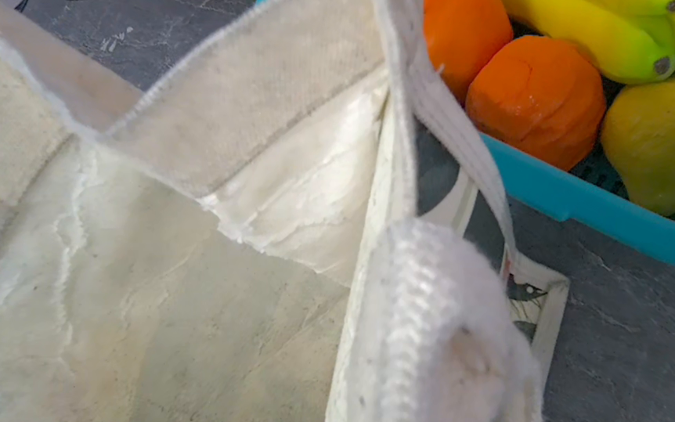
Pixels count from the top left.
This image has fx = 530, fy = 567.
Q: Along the viewing direction, how far away is the spot at 606,24 in centimeters? Number only.
A: 25.2
Q: What's the depth to the spot at 394,293 in centimeters? Number only.
A: 8.4
Q: The spot at 606,24 is how far from the spot at 286,149 in centimeters? Number only.
A: 19.5
Q: Find the distance between the spot at 286,149 and the camera. Use centimeters. Number only.
A: 13.6
